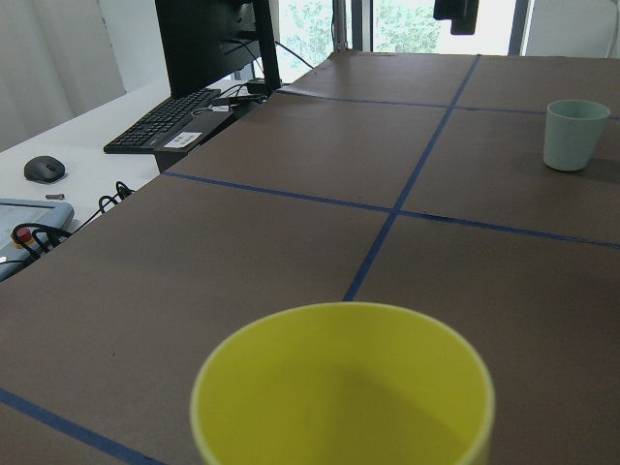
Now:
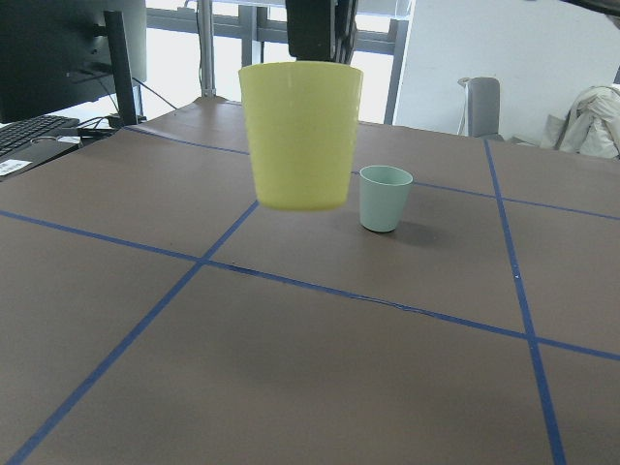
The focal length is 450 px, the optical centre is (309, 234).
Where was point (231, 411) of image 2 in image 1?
hidden
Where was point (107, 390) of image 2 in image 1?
hidden
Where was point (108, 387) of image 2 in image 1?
hidden
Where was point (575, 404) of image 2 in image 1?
out of view
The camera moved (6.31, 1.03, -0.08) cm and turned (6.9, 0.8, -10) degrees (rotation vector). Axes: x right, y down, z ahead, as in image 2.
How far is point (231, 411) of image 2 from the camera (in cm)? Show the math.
In image 1: hidden, so can't triangulate
Depth ≈ 38.8 cm
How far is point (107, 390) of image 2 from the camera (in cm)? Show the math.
In image 1: hidden, so can't triangulate
Depth ≈ 39.7 cm
